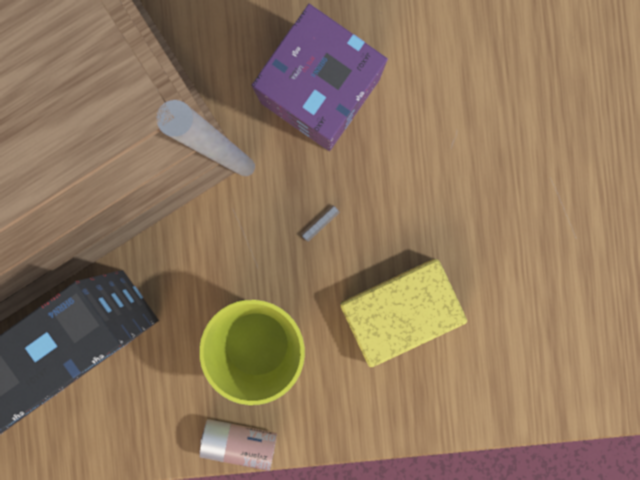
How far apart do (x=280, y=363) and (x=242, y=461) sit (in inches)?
3.55

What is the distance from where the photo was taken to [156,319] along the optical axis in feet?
4.442

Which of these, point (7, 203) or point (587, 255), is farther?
point (587, 255)

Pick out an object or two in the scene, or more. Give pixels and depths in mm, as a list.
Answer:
- box (319, 77): 1179 mm

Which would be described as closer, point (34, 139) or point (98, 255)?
point (34, 139)

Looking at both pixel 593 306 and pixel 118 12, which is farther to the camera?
pixel 593 306

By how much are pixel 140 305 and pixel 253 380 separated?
11.6 cm

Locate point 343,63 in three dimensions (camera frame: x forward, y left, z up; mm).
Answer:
(1179, -17, 131)

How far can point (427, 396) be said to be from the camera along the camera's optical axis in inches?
53.87

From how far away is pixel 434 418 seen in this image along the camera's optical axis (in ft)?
4.490

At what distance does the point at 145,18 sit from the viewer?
1.352 meters

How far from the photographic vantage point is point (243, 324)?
4.475 feet

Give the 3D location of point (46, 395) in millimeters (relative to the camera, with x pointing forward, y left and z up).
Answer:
(1104, 191, -108)

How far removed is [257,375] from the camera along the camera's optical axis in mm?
1362

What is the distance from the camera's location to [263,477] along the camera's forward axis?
2.202 meters

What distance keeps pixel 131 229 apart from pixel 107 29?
2.109ft

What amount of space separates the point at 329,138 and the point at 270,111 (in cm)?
19.6

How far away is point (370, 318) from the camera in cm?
133.2
